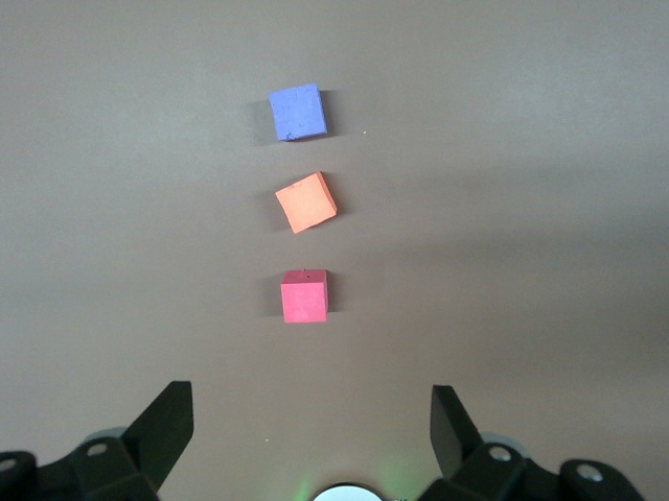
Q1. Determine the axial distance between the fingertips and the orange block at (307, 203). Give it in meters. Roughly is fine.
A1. 0.39 m

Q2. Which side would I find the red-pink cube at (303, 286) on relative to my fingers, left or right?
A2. left

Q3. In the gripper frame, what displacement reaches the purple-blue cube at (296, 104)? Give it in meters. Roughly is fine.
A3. left 0.04 m / up 0.22 m / forward 0.36 m

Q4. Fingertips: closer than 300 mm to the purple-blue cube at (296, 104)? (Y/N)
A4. N

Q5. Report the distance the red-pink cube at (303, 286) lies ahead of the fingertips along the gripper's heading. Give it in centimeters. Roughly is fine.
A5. 40 cm

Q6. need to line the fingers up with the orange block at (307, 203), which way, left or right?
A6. left

